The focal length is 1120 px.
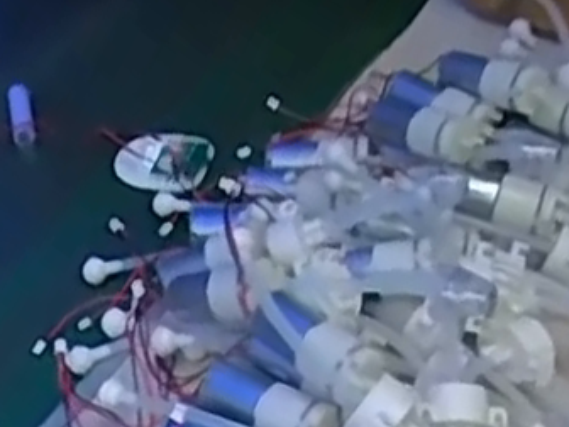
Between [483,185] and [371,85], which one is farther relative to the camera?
[371,85]

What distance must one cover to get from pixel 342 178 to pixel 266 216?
0.053m

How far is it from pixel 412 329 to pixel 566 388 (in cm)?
7.6

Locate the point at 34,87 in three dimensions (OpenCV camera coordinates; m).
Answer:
(-0.166, -0.084, 0.740)

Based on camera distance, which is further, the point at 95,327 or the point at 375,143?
the point at 375,143

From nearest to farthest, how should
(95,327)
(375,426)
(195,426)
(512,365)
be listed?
1. (375,426)
2. (195,426)
3. (512,365)
4. (95,327)

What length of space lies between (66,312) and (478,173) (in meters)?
0.228

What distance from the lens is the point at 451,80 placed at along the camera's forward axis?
2.123ft

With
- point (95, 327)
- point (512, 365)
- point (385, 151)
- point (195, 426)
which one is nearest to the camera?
point (195, 426)

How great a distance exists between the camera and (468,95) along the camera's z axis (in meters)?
0.621

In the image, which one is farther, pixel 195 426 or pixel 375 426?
pixel 195 426

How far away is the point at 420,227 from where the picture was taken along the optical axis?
1.789 ft

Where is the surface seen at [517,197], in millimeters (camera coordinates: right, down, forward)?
(117, -8, 574)

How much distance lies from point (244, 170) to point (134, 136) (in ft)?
0.313

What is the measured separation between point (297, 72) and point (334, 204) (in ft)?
1.975

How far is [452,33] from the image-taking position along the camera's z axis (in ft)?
2.512

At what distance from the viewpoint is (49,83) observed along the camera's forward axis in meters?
0.752

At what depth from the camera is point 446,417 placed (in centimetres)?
46.9

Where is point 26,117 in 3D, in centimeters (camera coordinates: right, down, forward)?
(-16.7, -6.2, 71.8)

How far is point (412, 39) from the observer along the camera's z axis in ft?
2.583

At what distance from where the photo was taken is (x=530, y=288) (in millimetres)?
528

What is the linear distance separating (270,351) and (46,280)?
171 millimetres

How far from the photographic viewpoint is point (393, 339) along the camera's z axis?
510 millimetres
